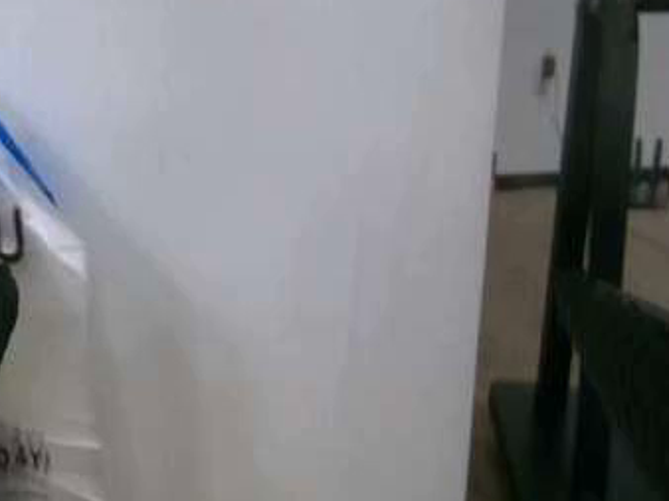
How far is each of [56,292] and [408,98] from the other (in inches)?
12.02

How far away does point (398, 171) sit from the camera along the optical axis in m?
0.56

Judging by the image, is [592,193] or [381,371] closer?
[381,371]

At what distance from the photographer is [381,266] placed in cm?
57.0

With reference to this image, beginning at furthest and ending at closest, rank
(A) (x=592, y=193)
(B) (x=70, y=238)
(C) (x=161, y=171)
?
(A) (x=592, y=193), (C) (x=161, y=171), (B) (x=70, y=238)

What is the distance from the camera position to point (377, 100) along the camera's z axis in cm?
54.3

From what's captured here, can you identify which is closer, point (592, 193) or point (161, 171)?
point (161, 171)

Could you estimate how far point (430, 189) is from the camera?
0.57 metres

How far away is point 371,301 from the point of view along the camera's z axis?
0.57 meters

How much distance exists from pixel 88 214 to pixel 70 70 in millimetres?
84

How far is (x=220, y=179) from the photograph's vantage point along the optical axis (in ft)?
1.68

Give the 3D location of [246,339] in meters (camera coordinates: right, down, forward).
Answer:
(-0.075, 0.057, 0.542)

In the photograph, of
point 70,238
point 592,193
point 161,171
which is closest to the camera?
point 70,238

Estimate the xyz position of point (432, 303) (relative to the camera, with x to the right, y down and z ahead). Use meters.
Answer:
(0.084, 0.036, 0.592)

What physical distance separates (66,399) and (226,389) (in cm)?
14.9

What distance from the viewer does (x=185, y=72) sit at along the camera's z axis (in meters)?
0.49

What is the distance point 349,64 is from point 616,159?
533 millimetres

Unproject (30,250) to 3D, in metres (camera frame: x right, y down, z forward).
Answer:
(-0.202, 0.000, 0.403)

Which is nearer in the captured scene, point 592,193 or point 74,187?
point 74,187

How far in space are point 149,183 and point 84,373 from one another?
0.13m

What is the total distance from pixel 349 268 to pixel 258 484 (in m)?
0.17

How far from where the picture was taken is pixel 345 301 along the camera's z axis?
565 millimetres

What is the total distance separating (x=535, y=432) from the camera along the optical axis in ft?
3.60
